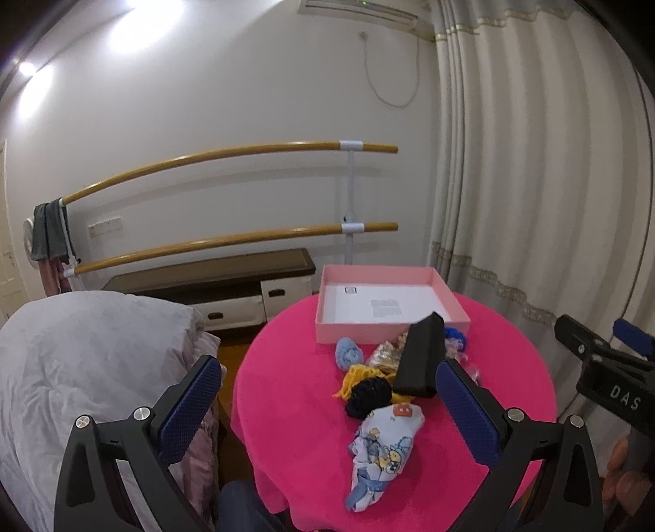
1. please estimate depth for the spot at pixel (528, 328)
Around 1180 millimeters.
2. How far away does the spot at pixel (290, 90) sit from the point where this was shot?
Around 1244 millimeters.
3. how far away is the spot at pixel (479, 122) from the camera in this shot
Around 1166 millimeters.
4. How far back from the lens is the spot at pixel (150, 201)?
Around 1319 millimeters.
